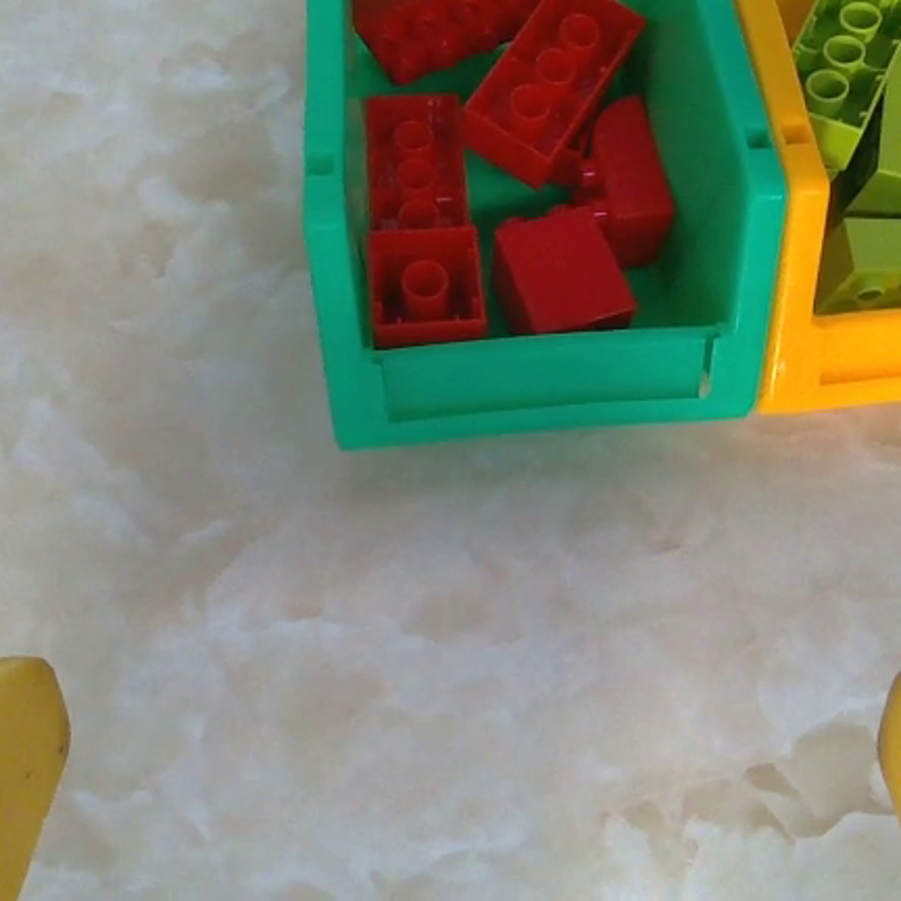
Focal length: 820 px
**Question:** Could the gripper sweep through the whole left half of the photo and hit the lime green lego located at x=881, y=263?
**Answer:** no

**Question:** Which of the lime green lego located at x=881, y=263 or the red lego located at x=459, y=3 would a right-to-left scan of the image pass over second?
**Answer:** the red lego

